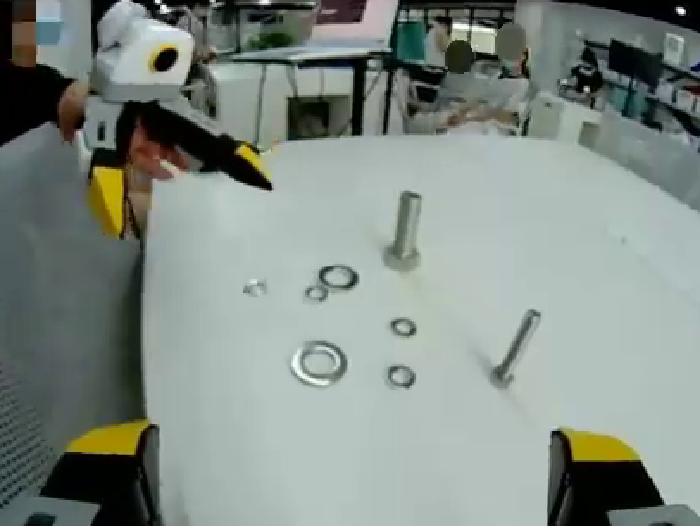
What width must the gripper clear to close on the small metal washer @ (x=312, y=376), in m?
0.035 m

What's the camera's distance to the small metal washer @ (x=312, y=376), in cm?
22.8 cm

